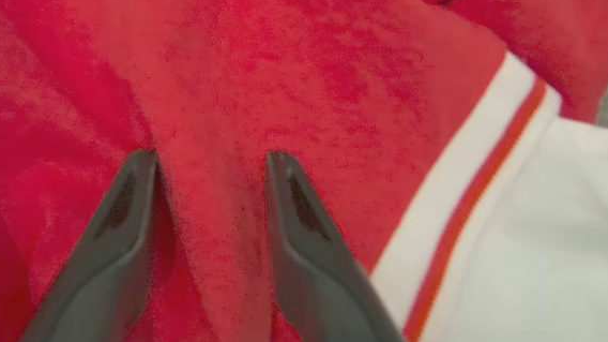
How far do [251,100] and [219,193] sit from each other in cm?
2.2

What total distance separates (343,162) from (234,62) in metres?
0.030

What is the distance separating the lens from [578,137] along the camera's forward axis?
128mm

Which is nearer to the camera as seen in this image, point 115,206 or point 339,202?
point 115,206

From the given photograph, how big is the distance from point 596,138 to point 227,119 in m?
0.083

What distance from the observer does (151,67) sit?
96 mm

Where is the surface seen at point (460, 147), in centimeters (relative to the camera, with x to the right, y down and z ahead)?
(3.1, -0.5, 11.3)

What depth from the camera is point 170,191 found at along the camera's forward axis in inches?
3.71

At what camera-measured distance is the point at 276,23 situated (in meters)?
0.109

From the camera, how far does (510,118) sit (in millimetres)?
116

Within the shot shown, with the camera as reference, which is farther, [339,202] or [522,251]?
[522,251]

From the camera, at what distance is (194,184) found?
95mm

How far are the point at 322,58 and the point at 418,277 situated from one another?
0.046 metres

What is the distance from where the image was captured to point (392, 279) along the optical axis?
103mm

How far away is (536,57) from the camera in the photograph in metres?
0.123

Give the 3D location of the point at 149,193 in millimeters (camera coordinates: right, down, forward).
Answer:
(-27, 4, 89)

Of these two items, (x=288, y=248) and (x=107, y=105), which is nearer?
(x=288, y=248)
